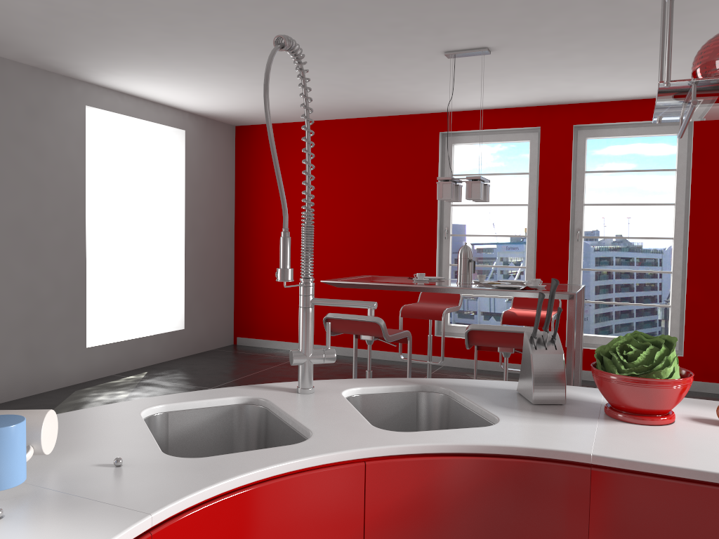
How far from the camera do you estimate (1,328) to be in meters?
4.71

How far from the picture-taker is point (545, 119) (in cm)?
594

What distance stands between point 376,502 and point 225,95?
511 cm

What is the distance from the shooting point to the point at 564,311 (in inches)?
234

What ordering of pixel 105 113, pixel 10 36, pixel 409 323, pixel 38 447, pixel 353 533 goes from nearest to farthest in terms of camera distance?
pixel 38 447, pixel 353 533, pixel 10 36, pixel 105 113, pixel 409 323

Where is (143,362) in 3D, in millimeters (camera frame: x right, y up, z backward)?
(-2117, -912, -6106)

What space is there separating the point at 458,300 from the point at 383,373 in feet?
3.88

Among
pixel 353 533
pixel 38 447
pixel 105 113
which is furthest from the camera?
pixel 105 113

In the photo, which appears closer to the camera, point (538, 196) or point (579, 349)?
point (579, 349)

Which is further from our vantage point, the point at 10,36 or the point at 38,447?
the point at 10,36

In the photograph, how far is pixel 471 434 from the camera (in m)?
1.35

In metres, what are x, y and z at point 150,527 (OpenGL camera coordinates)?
(-0.31, -0.39, -0.94)

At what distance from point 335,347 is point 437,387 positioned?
204 inches

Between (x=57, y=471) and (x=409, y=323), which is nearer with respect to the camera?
(x=57, y=471)

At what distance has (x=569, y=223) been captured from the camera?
5898mm

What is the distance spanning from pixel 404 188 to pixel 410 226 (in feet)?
1.32

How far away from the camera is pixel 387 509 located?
4.18 feet

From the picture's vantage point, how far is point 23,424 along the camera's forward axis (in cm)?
100

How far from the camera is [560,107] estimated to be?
589 cm

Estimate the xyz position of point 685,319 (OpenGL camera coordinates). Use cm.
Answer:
(290, -45, -553)

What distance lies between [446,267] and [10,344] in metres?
4.03

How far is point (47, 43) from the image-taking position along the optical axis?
4.27m

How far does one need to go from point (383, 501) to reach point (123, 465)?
0.51 metres
